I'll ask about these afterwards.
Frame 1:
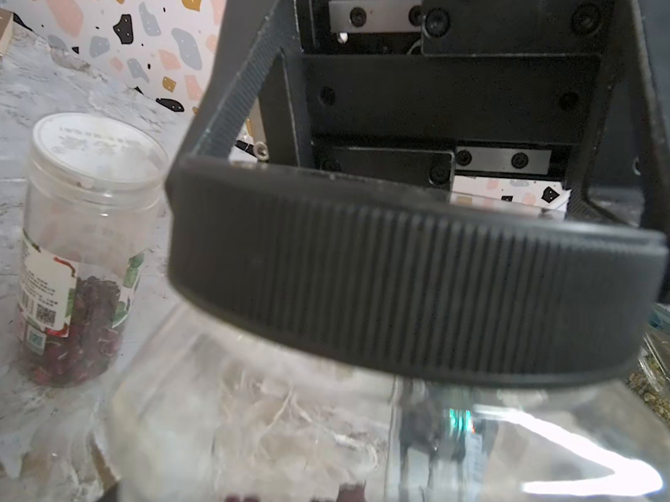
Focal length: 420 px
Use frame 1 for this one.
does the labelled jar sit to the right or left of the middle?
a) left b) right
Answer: a
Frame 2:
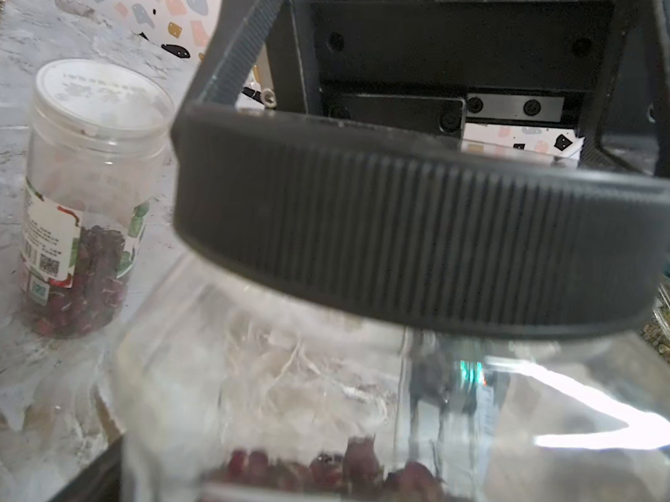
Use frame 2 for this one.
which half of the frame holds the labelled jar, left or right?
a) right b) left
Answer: b
